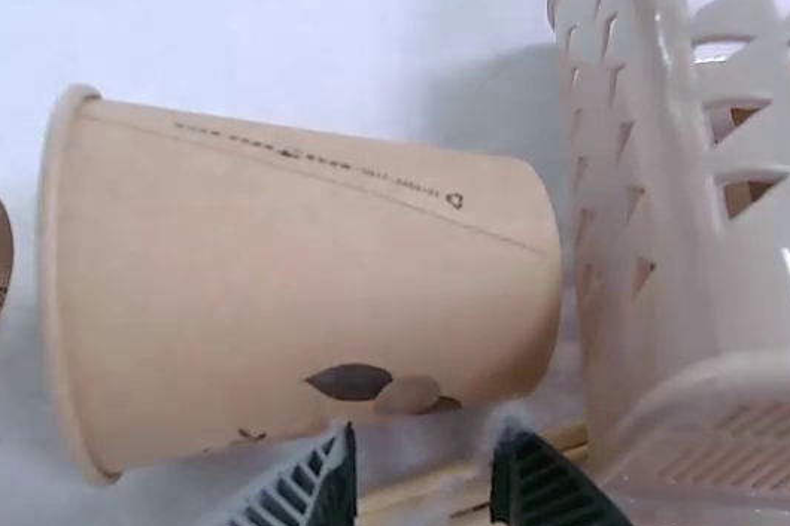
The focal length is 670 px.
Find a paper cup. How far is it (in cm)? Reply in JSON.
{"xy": [304, 280], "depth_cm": 10.5}
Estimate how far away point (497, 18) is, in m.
0.226
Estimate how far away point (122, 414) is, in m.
0.102
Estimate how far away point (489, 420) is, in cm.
15.9
